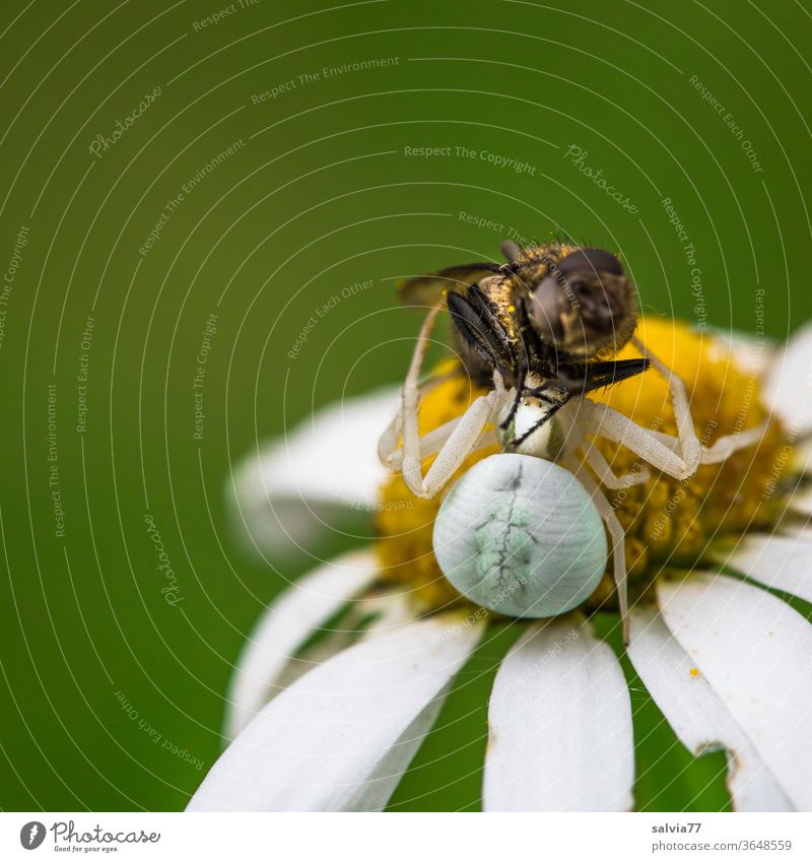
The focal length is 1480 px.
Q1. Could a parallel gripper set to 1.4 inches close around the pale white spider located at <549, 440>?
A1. Yes

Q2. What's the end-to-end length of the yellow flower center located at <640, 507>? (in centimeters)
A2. Roughly 1.8 centimeters.

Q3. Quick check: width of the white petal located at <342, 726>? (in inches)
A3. Somewhere near 0.2 inches.

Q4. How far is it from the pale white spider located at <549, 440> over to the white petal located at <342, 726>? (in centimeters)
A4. My estimate is 1.4 centimeters.

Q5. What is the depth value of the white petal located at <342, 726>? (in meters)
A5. Roughly 0.059 meters.

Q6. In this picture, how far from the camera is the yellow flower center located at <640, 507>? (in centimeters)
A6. Maybe 6.1 centimeters.

